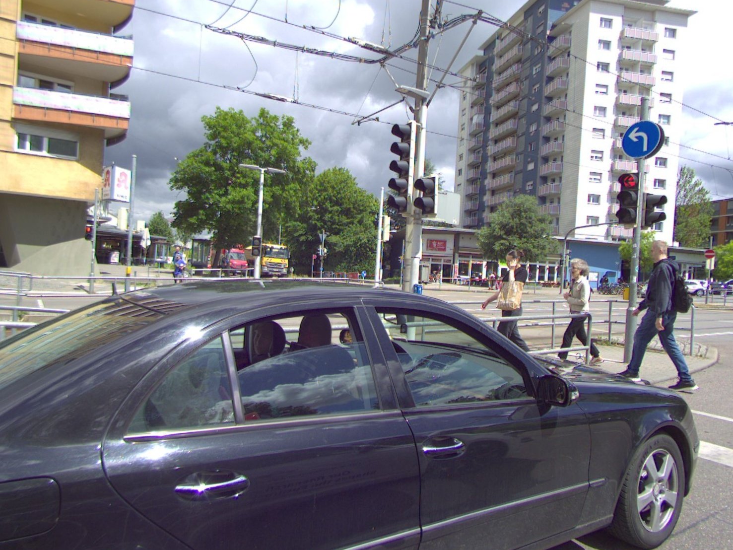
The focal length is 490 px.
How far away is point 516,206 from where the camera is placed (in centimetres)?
5066

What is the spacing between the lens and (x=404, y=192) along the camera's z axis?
24.5 ft

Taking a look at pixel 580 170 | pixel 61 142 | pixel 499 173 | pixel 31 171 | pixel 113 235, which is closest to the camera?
pixel 31 171

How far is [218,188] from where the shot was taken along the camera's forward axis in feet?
94.3

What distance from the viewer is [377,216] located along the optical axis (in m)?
17.2

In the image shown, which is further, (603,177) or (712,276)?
(603,177)

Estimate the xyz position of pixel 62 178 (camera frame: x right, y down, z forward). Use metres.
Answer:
(-14.14, -4.28, 21.67)

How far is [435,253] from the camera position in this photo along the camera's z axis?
196 feet

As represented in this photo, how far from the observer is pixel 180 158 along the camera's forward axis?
28.3 m

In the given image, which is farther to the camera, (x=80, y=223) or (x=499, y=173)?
(x=499, y=173)

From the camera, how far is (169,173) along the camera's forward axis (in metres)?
29.0

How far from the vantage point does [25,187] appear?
20.9 metres

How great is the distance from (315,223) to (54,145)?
122ft

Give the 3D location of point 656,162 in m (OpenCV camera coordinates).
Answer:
(38.98, -14.69, 69.13)

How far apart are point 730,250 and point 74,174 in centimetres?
6795

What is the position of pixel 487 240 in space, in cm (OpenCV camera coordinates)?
(1226, -332, 5092)

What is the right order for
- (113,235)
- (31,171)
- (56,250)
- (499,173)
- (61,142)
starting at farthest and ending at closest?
(499,173)
(113,235)
(61,142)
(56,250)
(31,171)

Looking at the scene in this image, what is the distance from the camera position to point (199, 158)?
28.6m

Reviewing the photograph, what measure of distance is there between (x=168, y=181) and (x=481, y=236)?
32432mm

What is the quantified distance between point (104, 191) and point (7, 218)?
182 inches

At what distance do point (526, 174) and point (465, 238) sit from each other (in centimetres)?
2105

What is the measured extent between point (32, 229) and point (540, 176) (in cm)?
6590

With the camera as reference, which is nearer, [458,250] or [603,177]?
[458,250]
